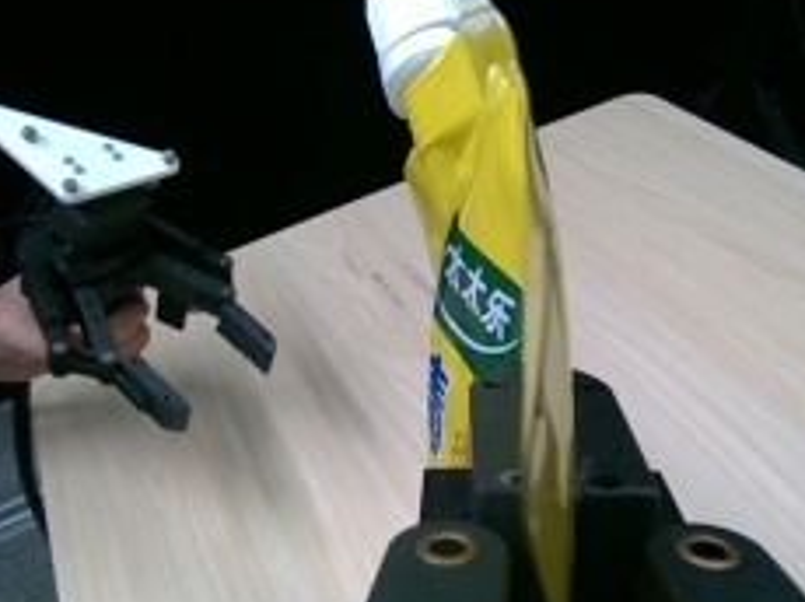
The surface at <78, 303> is 13.1 centimetres above the table.
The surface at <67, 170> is 18.9 centimetres above the table.
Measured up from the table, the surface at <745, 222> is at 0.0 centimetres.
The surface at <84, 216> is 16.9 centimetres above the table.
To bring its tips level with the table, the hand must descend 26.0 centimetres.
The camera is 34.5 centimetres above the table.
